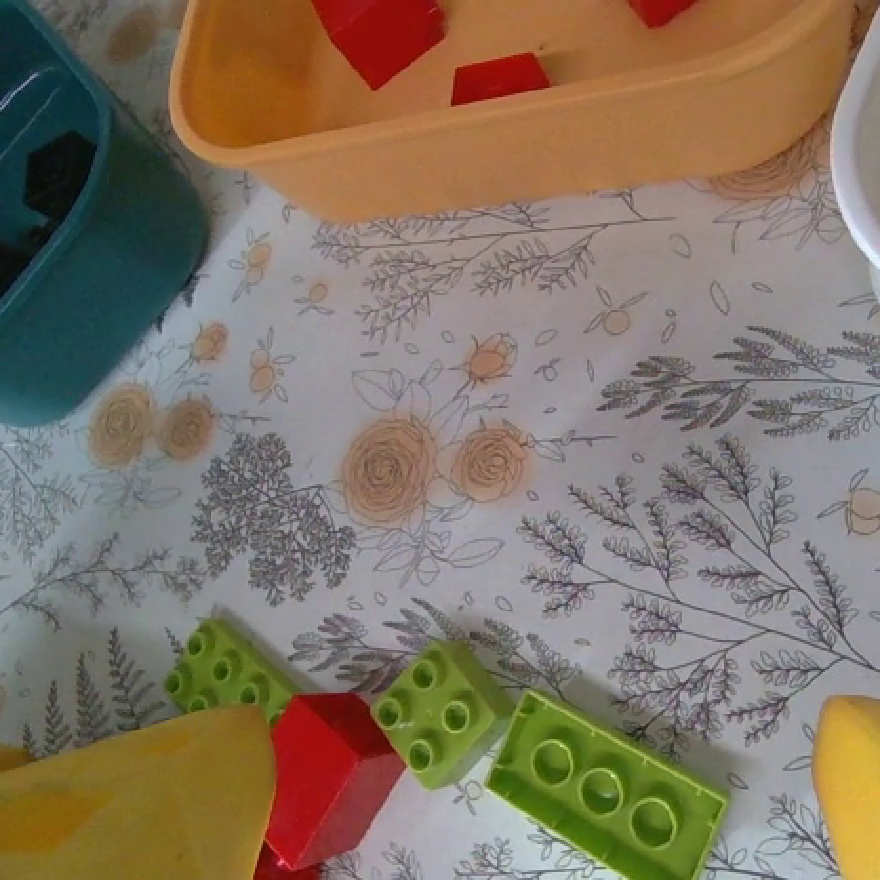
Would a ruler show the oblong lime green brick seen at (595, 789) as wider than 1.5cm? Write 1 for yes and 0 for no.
1
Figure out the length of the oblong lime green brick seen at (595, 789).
6.3cm
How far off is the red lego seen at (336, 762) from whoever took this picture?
21.6cm
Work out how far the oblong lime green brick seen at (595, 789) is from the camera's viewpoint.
20.9cm
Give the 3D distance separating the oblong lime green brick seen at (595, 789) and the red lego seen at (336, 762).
7.6cm
